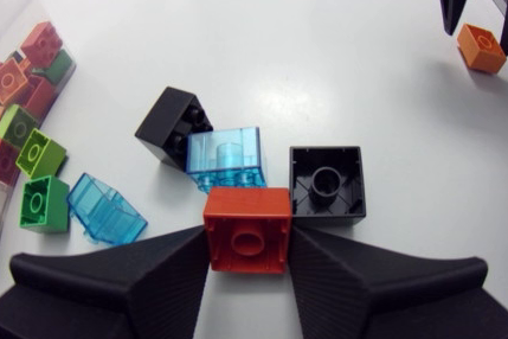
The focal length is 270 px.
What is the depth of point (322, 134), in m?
0.140
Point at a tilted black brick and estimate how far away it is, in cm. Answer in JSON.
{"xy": [174, 126], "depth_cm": 12.1}
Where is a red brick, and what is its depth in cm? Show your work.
Position in the image: (249, 226)
Endpoints: (205, 229), (289, 231)
Span in the image = √((289 − 205)² + (231 − 229)²) = 84 px
True span ≈ 3.1 cm
Depth = focal length × true span / span in the image = 270 × 3.1 / 84 = 10.0 cm
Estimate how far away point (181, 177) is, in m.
0.143
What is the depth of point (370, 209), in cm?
12.1
